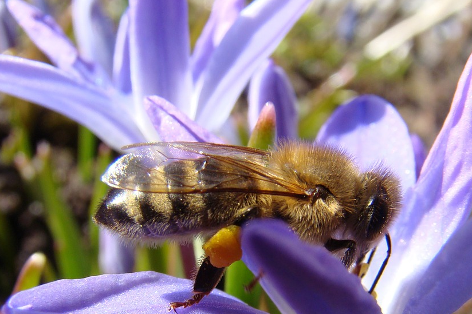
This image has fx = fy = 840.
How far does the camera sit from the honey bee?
0.04 meters
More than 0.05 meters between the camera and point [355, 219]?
nope
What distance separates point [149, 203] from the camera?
0.04 meters
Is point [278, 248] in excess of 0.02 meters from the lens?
yep
